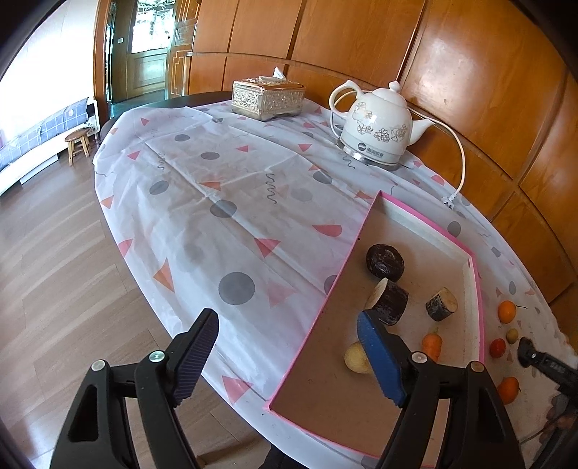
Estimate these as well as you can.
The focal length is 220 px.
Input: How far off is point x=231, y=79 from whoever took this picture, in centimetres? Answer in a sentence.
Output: From the lens, point x=231, y=79 is about 75.4 centimetres away.
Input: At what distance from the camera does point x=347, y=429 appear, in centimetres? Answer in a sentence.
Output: The camera is separated from point x=347, y=429 by 12.2 centimetres.
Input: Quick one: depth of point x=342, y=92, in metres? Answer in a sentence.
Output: Point x=342, y=92 lies at roughly 0.476 metres from the camera.
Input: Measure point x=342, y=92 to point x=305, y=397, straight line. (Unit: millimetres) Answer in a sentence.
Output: The actual distance between point x=342, y=92 and point x=305, y=397 is close to 650 millimetres.
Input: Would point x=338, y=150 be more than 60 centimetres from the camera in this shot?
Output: nope
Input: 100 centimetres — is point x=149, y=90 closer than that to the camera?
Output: nope
